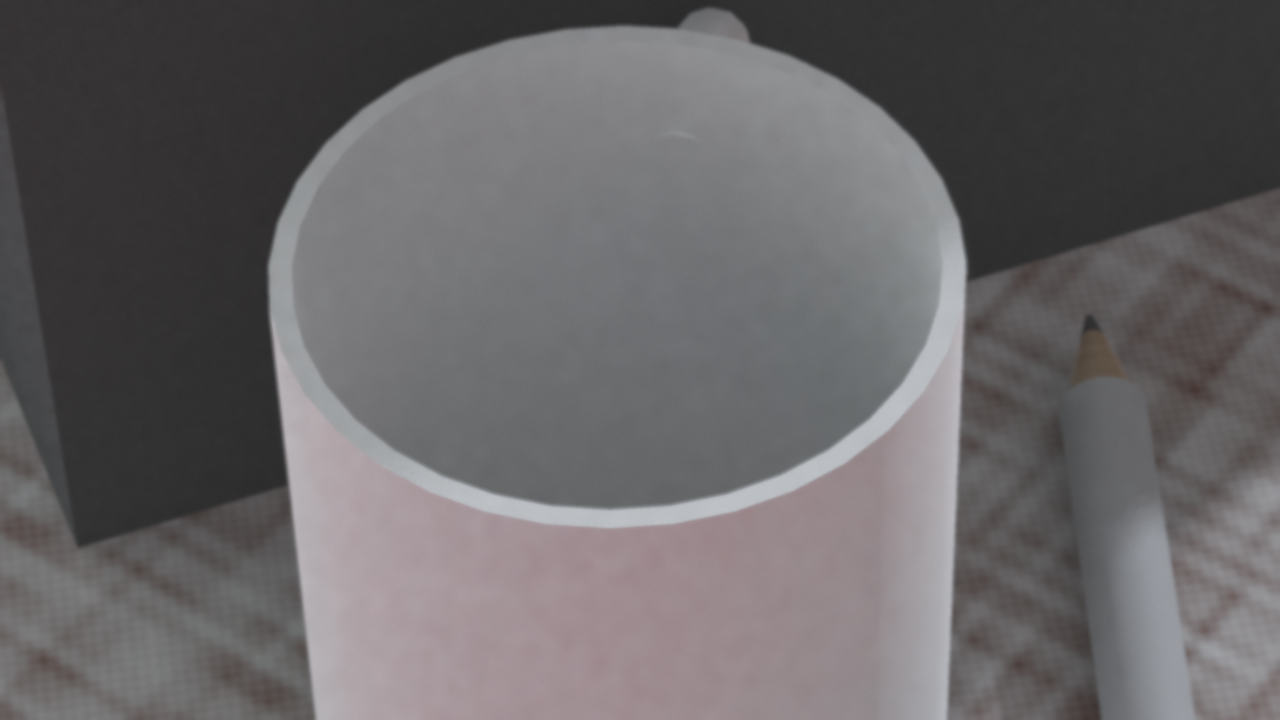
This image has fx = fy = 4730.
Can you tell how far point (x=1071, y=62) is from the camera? ~739 mm
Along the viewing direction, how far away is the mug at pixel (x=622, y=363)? ~699 mm
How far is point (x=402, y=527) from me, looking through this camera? ~605 mm
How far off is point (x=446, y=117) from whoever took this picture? ~652 mm
